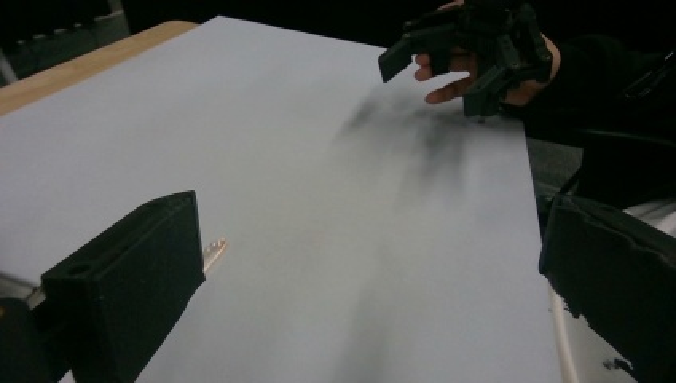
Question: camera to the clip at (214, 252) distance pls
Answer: 0.240 meters

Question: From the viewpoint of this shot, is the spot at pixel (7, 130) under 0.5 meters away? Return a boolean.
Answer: True

